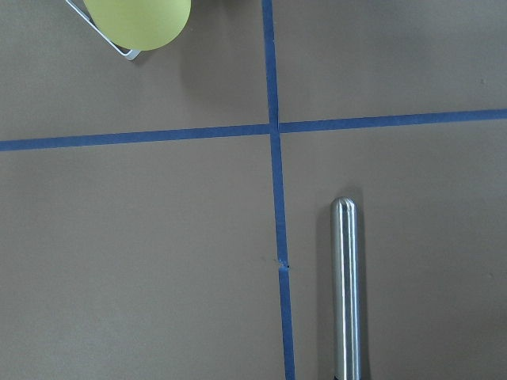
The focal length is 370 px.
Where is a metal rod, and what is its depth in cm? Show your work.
Location: (344, 218)
Opposite edges: (334, 288), (358, 288)
Size in the image = 358 - 334 = 24 px
Physical size ≈ 2.2 cm
Distance = focal length · physical size / size in the image = 370 · 2.2 / 24 = 33.9 cm
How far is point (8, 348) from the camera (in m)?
0.370
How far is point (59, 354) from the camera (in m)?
0.370
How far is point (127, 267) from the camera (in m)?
0.366
